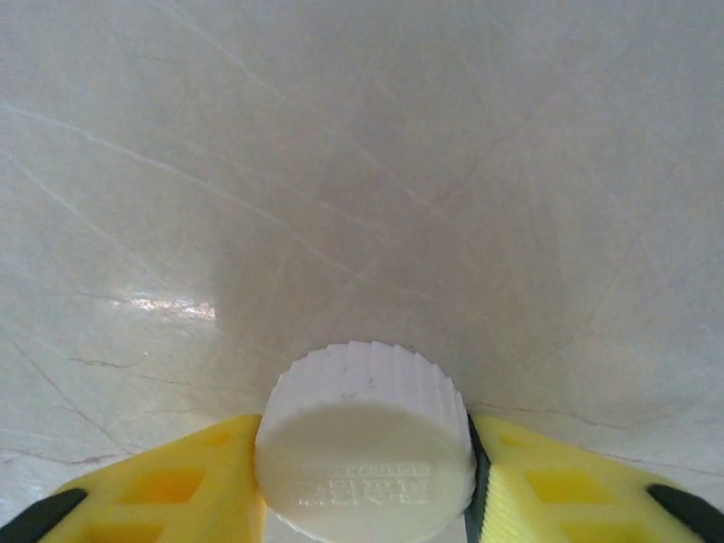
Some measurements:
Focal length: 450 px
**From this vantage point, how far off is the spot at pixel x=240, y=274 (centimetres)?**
roughly 8.1 cm

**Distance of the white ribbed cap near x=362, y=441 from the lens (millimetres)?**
roughly 77 mm

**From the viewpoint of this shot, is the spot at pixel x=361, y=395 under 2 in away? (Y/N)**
N

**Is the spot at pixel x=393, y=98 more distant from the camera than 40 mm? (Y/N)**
Y

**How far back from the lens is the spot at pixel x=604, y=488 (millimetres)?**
roughly 62 mm

